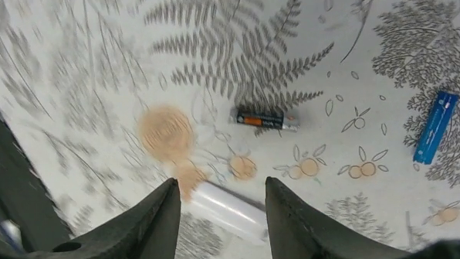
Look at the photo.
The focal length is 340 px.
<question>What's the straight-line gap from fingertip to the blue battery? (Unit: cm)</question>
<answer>13.2cm.</answer>
